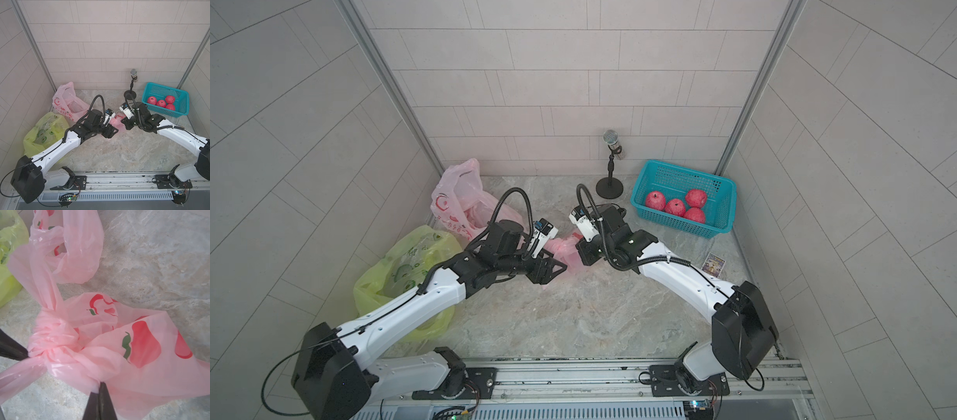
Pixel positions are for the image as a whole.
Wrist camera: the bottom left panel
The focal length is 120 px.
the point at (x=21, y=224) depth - 0.338 m.
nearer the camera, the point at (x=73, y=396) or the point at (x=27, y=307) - The point at (x=73, y=396).
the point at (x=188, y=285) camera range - 0.295 m.
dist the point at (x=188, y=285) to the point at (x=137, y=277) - 0.119 m.
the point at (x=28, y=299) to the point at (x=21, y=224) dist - 0.203 m.
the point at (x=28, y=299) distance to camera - 0.368 m.
